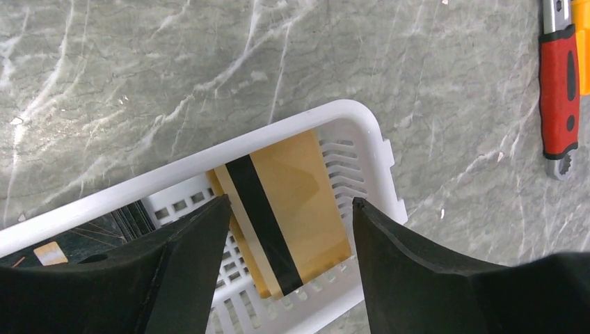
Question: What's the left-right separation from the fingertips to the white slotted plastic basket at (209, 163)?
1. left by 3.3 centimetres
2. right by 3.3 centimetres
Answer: 1

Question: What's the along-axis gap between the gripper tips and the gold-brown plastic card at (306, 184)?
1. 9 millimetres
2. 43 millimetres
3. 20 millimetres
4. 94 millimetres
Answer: 3

